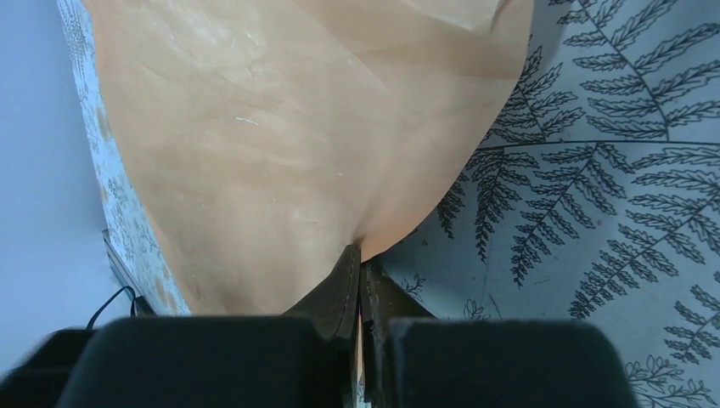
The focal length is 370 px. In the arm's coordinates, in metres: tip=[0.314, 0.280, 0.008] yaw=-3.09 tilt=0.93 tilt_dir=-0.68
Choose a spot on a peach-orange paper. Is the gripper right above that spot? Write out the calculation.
Peach-orange paper: at (303, 110)
Spot straight below the gripper: (369, 250)
Gap right in the picture ≈ -0.025 m
Gap up in the picture ≈ 0.056 m
Picture right, in the arm's axes = (cos(yaw), sin(yaw)) = (cos(-3.09), sin(-3.09)) = (-0.999, -0.052)
Picture up, in the arm's axes = (-sin(yaw), cos(yaw)) = (0.052, -0.999)
Move = gap right × picture right + gap up × picture up = -0.025 × (-0.999, -0.052) + 0.056 × (0.052, -0.999) = (0.028, -0.055) m
Goal = tip + move = (0.314, 0.280) + (0.028, -0.055) = (0.342, 0.225) m
Distance to move = √(0.028² + (-0.055)²) = 0.062 m
Lined up (within 0.02 m)? 0.062 ≥ 0.02, so no
